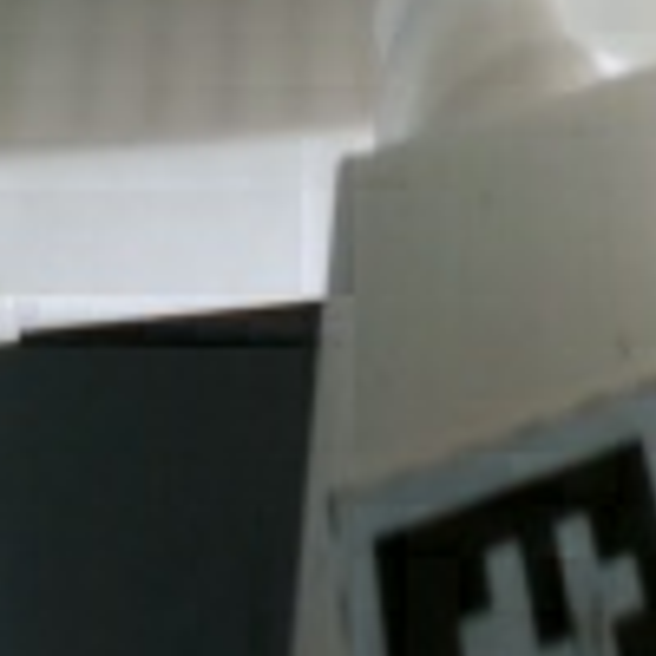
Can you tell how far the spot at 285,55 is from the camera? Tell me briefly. Looks like 15.5 cm.
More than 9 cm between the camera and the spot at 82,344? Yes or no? Yes.
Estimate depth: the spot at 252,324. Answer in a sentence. I'd estimate 21.1 cm.
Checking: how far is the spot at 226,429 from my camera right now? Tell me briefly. Around 22.5 cm.
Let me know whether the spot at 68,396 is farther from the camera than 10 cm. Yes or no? Yes.
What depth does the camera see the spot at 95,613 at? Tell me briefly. About 25.2 cm.
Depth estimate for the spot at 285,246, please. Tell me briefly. Roughly 15.7 cm from the viewpoint.
